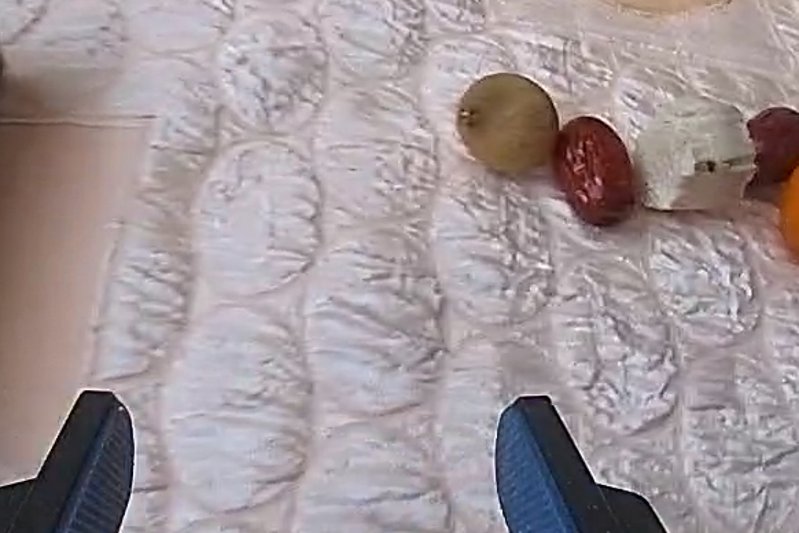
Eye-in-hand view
**Question:** Give me the range from the camera to the small brown fruit at [508, 120].
**Answer:** Roughly 7.7 inches from the viewpoint.

**Question:** Grasp planning: width of the small brown fruit at [508, 120]?
**Answer:** Best guess: 1.0 inches.

